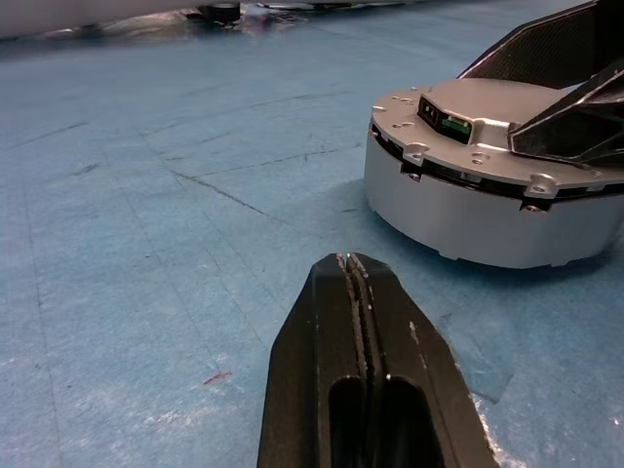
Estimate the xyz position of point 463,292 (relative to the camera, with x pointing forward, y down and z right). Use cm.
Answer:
(12.5, 1.8, 4.9)

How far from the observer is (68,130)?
0.772ft

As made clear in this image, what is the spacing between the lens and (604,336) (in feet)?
0.362

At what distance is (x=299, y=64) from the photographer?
0.346 m

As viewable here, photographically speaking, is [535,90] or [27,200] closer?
[535,90]

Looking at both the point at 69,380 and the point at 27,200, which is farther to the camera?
the point at 27,200

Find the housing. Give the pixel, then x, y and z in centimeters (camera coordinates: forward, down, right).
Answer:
(487, 210), at (11.1, -0.8, 5.1)

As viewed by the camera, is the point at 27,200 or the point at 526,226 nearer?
the point at 526,226

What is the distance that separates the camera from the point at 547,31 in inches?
5.65

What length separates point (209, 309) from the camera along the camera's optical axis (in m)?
0.121

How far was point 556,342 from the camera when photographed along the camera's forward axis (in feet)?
0.357

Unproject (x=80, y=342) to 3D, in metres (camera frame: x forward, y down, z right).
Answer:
(0.112, 0.031, -0.068)

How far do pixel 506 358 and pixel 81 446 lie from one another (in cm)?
11.0

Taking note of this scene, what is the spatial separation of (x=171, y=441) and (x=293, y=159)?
0.471 ft

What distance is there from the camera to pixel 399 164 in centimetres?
12.3

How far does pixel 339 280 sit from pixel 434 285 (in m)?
0.057

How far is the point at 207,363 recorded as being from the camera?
106mm

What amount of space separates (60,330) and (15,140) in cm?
16.9
